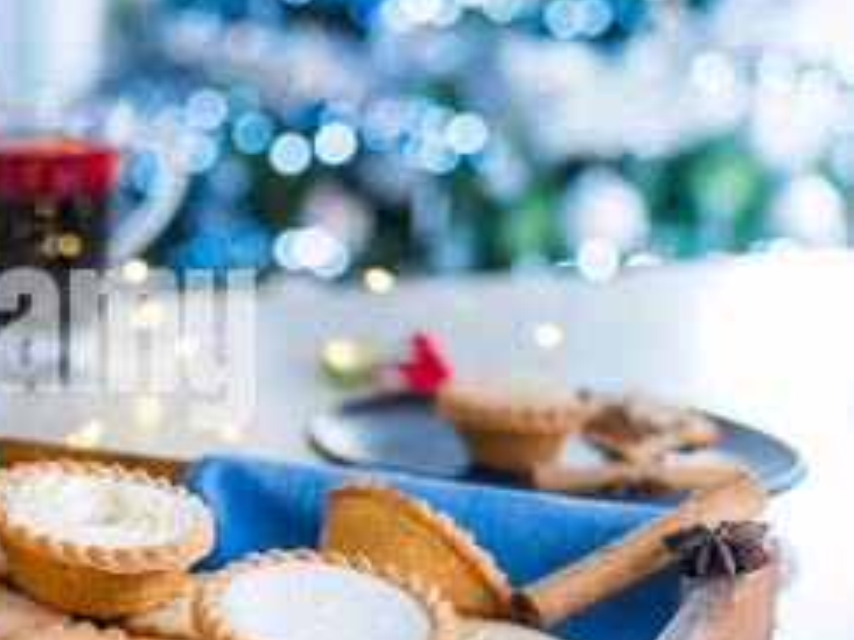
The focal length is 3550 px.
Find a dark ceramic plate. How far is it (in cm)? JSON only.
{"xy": [446, 459], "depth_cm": 132.9}
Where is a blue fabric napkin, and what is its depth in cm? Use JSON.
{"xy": [477, 508], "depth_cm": 108.5}
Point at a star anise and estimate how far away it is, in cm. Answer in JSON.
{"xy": [722, 550], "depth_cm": 100.4}
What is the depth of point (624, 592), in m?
1.05
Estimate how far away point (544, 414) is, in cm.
129.5
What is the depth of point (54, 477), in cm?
107.3
